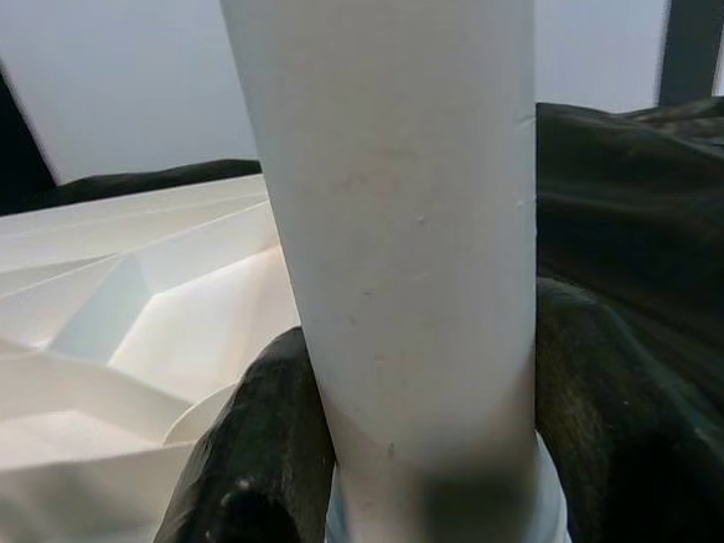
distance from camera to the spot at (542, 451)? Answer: 0.080 m
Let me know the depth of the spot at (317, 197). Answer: 0.061 m
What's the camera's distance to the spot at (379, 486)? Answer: 0.074 m
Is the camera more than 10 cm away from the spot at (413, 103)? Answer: No
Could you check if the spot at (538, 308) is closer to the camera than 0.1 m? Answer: Yes
